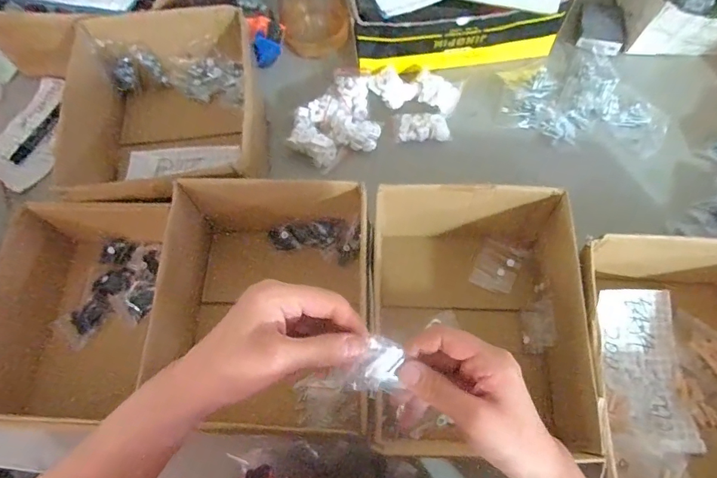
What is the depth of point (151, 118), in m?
0.551
